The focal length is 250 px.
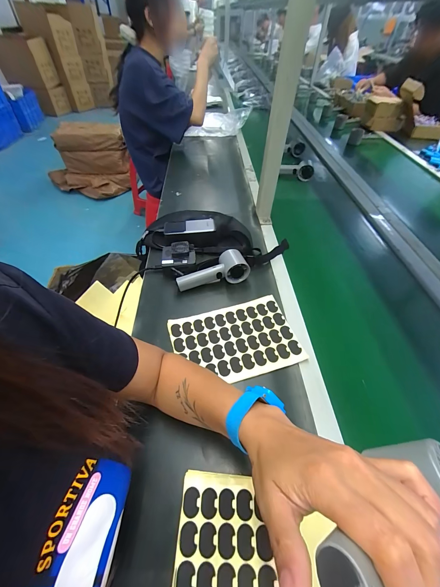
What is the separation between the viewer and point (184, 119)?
1014 mm

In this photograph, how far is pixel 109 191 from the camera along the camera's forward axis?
2.190 m

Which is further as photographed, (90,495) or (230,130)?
(230,130)

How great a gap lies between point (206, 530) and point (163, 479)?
76 mm

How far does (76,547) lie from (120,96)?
4.766 ft

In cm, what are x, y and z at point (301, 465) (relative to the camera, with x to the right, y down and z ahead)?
(5.1, 10.7, 15.2)

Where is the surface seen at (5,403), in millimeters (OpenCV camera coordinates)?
(-140, 72, 160)

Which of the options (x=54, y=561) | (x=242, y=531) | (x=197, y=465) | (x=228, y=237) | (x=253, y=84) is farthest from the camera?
(x=253, y=84)

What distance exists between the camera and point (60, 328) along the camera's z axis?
20.3 centimetres

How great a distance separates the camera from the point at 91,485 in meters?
0.213

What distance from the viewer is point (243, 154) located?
3.623ft

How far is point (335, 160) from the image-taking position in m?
1.034

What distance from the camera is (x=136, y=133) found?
1137mm

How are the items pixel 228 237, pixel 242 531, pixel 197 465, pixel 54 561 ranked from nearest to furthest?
pixel 54 561
pixel 242 531
pixel 197 465
pixel 228 237

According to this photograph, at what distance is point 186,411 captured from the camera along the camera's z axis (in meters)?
0.293

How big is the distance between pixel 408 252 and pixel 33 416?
2.683 feet

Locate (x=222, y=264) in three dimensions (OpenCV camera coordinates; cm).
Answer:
(0.6, -6.5, 53.9)

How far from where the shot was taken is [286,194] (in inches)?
34.22

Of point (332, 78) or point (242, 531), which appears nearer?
point (242, 531)

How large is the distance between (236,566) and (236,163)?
1072 mm

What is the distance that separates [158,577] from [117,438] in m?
0.183

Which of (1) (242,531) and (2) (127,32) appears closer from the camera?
(1) (242,531)

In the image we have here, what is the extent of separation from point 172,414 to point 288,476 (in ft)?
0.706
